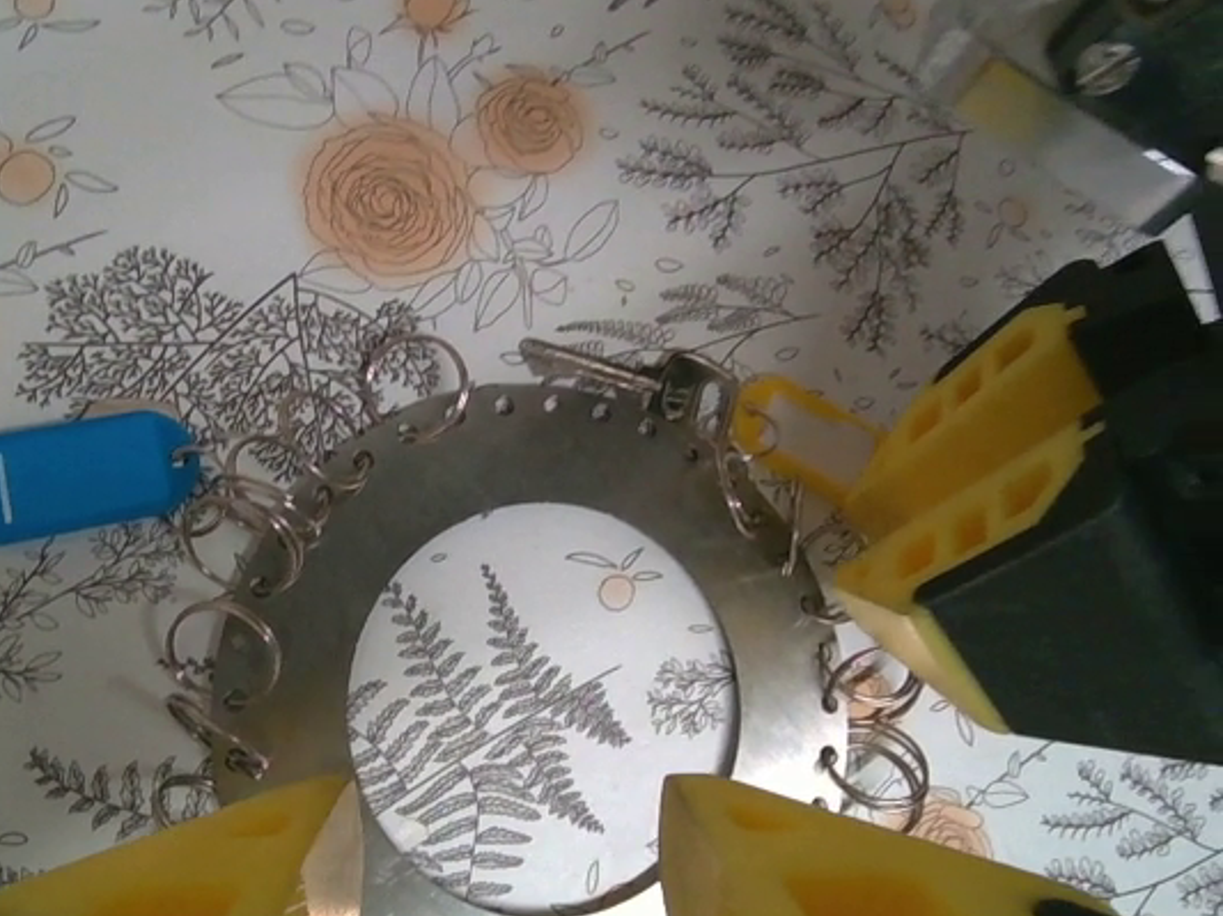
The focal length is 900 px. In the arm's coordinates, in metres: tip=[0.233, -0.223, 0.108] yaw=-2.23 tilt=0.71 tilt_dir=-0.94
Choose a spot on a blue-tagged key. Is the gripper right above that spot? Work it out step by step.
Blue-tagged key: at (42, 480)
Spot straight below the gripper: (403, 757)
Offset right in the image: about -0.072 m
Offset up in the image: about 0.054 m
Image right, in the arm's axes = (cos(yaw), sin(yaw)) = (cos(-2.23), sin(-2.23)) = (-0.612, -0.790)
Image up, in the arm's axes = (-sin(yaw), cos(yaw)) = (0.790, -0.612)
Move = offset right * image right + offset up * image up = -0.072 * (-0.612, -0.790) + 0.054 * (0.790, -0.612) = (0.087, 0.024) m
New position = tip + move = (0.233, -0.223) + (0.087, 0.024) = (0.320, -0.199) m
Length of the move = sqrt(0.087^2 + 0.024^2) = 0.090 m
Lined up (within 0.02 m)? 0.090 >= 0.02, so no
